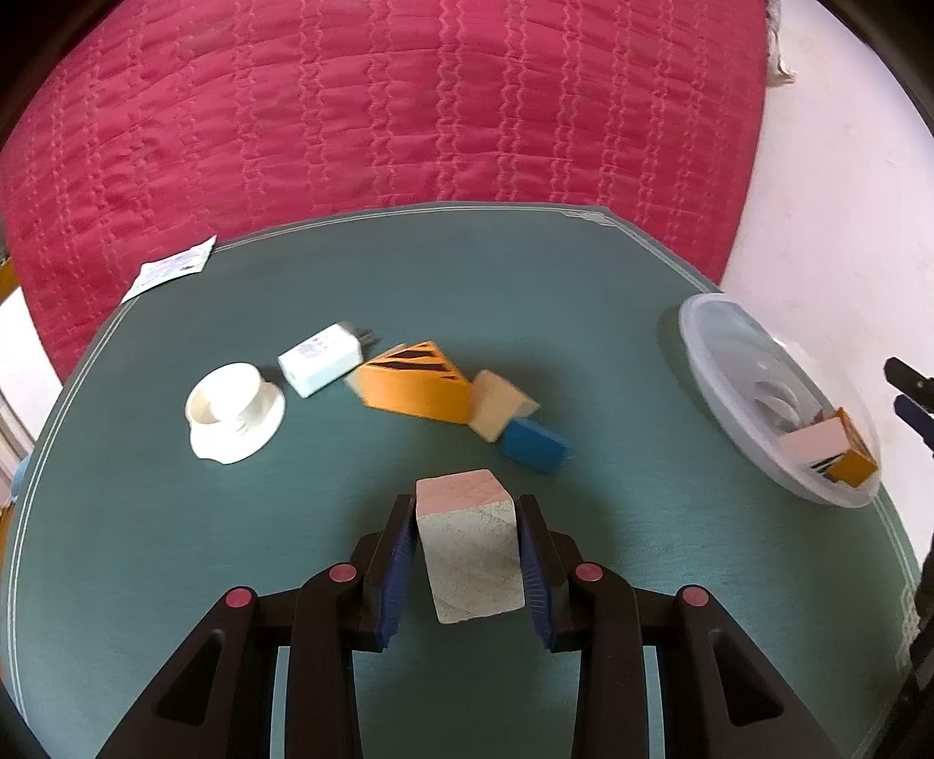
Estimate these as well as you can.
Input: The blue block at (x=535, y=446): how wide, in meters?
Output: About 0.031 m.
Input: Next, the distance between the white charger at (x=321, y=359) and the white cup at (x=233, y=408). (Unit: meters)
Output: About 0.058 m.
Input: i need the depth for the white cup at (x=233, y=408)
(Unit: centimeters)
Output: About 16.5 cm.
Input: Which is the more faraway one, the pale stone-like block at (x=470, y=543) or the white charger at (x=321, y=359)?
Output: The white charger.
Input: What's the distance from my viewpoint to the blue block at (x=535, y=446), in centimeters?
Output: About 16.4 cm.
